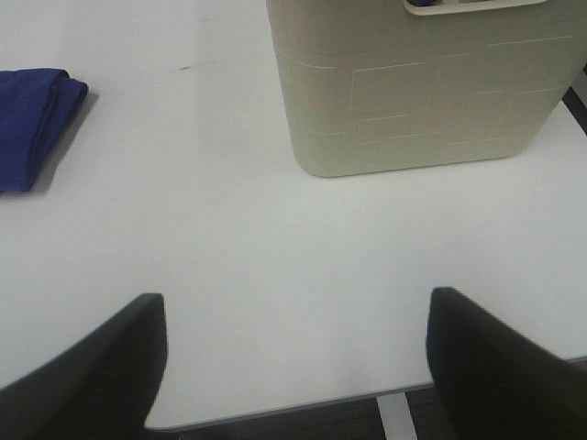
If I'm looking through this camera, how far away is the surface at (53, 148)? A rough figure will do. -> 41 centimetres.
From this vantage point, how far off is the surface at (168, 124)? A rough figure will do. -> 42 centimetres.
how far away is the surface at (320, 373) from the camera in this shot
A rough figure will do. -> 29 centimetres.
What's the camera depth reading for the surface at (549, 365)? A rough figure will do. -> 8 centimetres.
Nearer to camera: the surface at (278, 25), or the surface at (314, 164)? -> The surface at (278, 25).
If I'm looking through this camera, how far away is the surface at (115, 303)? A rough figure will do. -> 32 centimetres.
Compute the norm of the vector from the surface at (278, 25) to the surface at (320, 373). A rough figure will do. -> 21 centimetres.
